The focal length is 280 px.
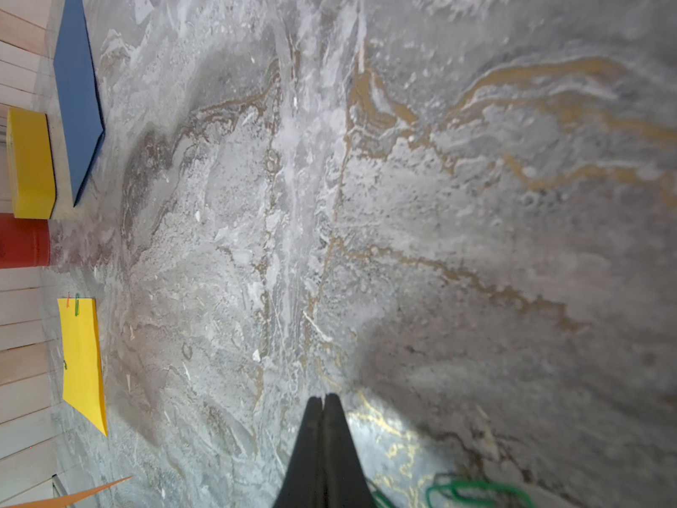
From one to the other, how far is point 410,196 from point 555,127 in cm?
3.8

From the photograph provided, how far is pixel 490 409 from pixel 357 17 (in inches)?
4.91

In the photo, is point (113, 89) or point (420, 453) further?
point (113, 89)

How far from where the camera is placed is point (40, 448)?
0.583m

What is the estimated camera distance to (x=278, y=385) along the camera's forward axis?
0.444 feet

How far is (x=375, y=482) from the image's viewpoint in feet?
0.347

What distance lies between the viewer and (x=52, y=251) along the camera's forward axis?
18.21 inches

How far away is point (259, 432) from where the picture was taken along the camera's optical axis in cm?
14.6

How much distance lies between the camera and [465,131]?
82 millimetres

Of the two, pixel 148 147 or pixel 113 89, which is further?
pixel 113 89

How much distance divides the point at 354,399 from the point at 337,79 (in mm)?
113

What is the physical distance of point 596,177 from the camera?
0.067 m

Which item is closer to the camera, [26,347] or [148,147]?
[148,147]

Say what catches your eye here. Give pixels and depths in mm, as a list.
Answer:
- green paperclip (77, 305): 368 mm

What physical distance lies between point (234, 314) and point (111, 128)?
0.235 metres

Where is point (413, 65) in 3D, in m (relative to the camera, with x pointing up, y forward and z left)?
(0.055, 0.089, -0.023)

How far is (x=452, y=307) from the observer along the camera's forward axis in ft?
0.284

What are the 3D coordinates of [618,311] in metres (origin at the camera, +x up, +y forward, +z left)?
(-0.012, 0.066, -0.062)
